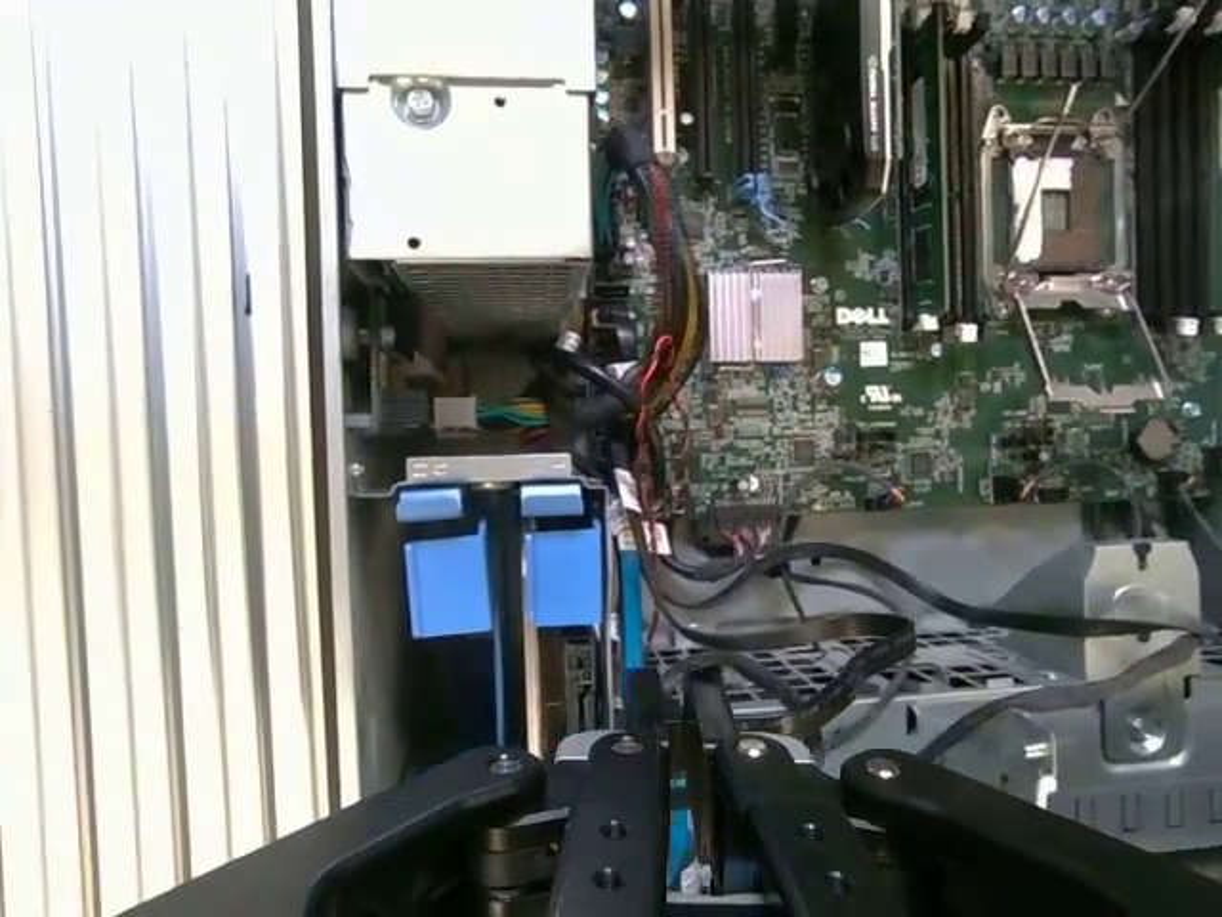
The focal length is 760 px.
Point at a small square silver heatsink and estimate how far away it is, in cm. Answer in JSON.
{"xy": [757, 300], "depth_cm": 34.6}
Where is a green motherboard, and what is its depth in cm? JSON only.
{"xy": [940, 390], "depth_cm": 36.5}
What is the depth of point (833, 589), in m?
0.371
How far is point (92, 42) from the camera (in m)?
0.336
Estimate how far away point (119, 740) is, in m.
0.340
